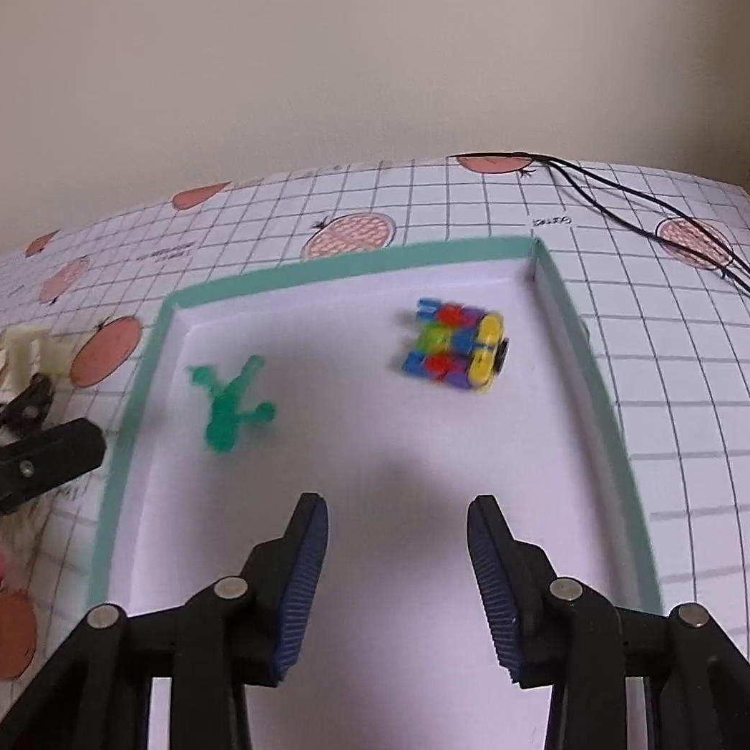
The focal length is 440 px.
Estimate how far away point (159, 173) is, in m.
0.416
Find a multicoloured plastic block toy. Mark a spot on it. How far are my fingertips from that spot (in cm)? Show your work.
Where the fingertips would meet: pixel (396, 512), depth ≈ 12.9 cm
Multicoloured plastic block toy: pixel (462, 346), depth ≈ 18.7 cm
Forward = object depth - fingertip depth = 18.7 - 12.9 = 5.8 cm
Right of the fingertips ≈ 2.9 cm
Down from the fingertips ≈ -5.6 cm
Total distance = sqrt(forward^2 + right^2 + down^2) = sqrt(5.8^2 + 2.9^2 + (-5.6)^2) = 8.6 cm
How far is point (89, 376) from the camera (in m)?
0.268
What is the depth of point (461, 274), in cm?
24.9
